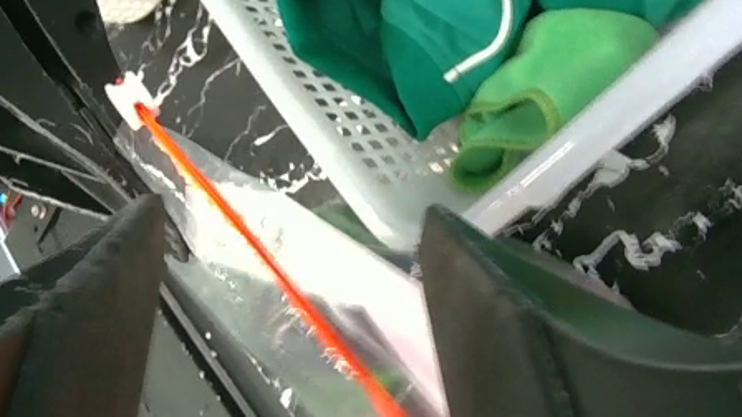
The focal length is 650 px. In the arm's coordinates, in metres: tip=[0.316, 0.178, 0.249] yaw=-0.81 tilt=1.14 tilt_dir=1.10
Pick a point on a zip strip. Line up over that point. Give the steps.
Zip strip: at (307, 305)
Where the gripper would land: (558, 223)
Error right in the image ≈ -0.010 m
Error up in the image ≈ -0.022 m
Image right, in the arm's axes = (cos(yaw), sin(yaw)) = (cos(-0.81), sin(-0.81)) = (0.689, -0.724)
Image up, in the arm's axes = (-sin(yaw), cos(yaw)) = (0.724, 0.689)
Move = error right × image right + error up × image up = -0.010 × (0.689, -0.724) + (-0.022) × (0.724, 0.689) = (-0.023, -0.008) m
Target = tip + move = (0.316, 0.178) + (-0.023, -0.008) = (0.293, 0.170) m
Length of the move = √((-0.023)² + (-0.008)²) = 0.024 m
Lined up already (within 0.02 m)? 0.024 ≥ 0.02, so no
